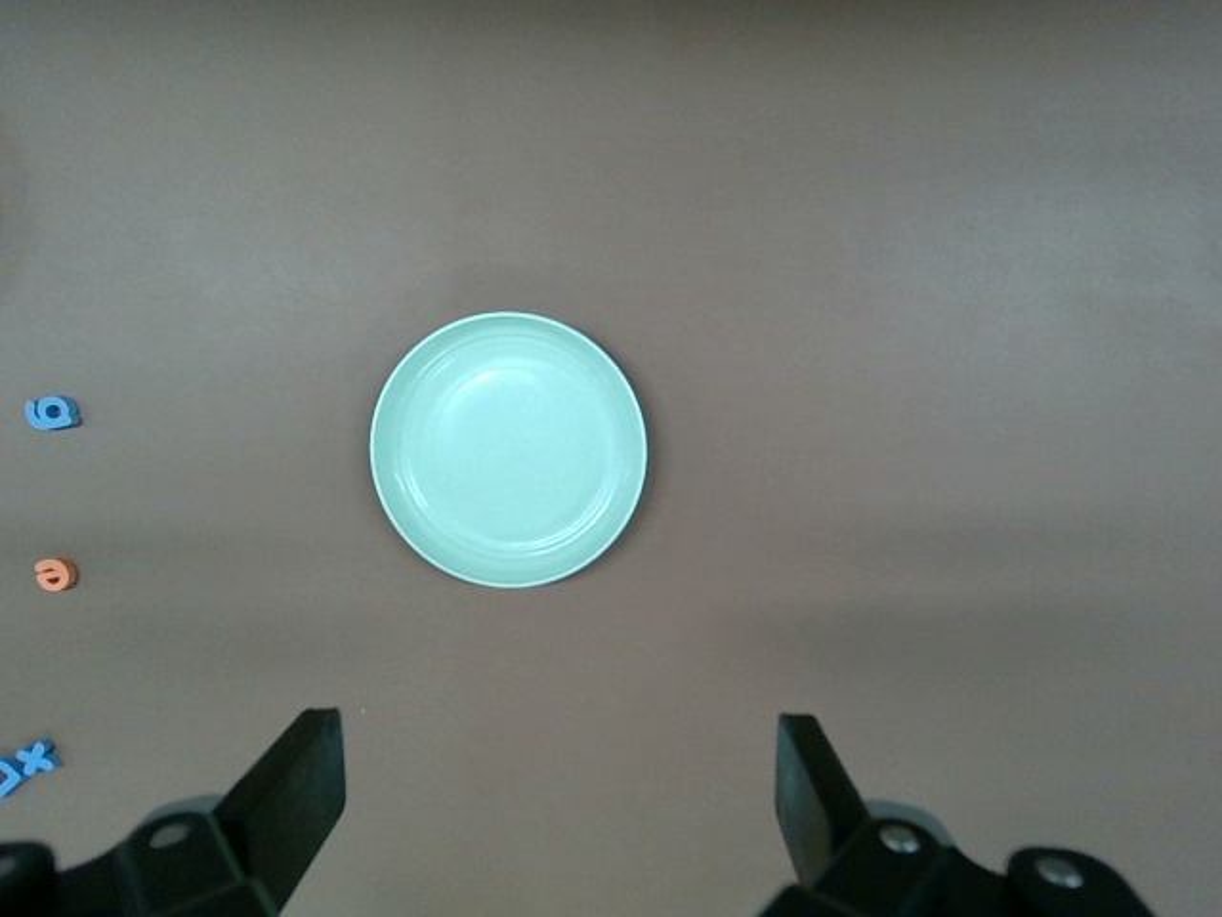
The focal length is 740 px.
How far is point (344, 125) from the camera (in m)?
0.526
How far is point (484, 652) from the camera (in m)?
0.572
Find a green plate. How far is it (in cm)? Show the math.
Location: (510, 449)
Opposite edges: (369, 449), (648, 449)
Size in the image = 648 − 369 = 279 px
Real size ≈ 20.0 cm
Depth = focal length × real size / size in the image = 740 × 20.0 / 279 = 53.0 cm
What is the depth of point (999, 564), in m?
0.555
